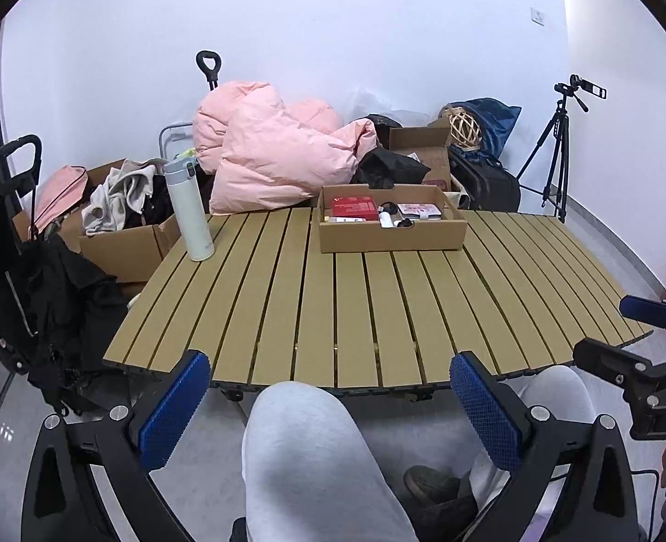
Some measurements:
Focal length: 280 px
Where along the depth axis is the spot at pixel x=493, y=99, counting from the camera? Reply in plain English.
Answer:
The camera sees the spot at pixel x=493, y=99 at a depth of 87.8 cm.
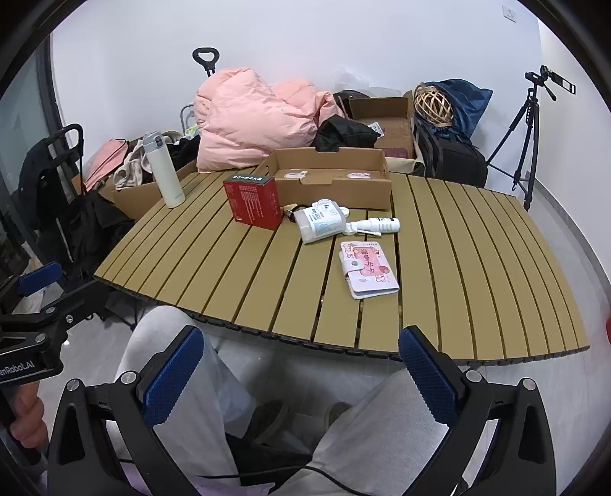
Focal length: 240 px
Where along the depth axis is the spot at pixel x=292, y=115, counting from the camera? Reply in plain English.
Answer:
The camera sees the spot at pixel x=292, y=115 at a depth of 61.1 cm.
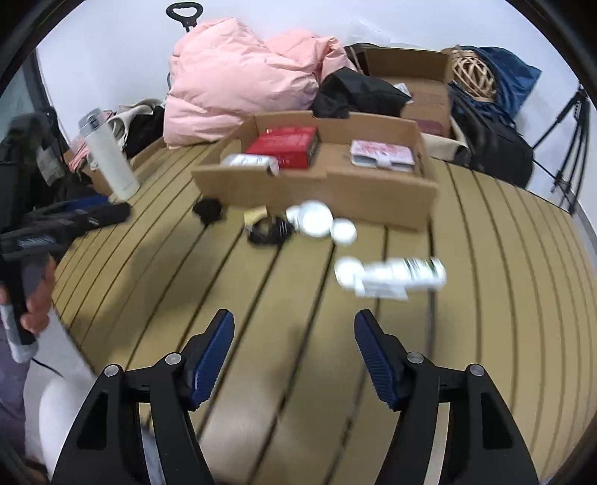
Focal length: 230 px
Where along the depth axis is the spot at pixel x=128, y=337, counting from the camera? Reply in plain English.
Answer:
The camera sees the spot at pixel x=128, y=337 at a depth of 20.9 cm.
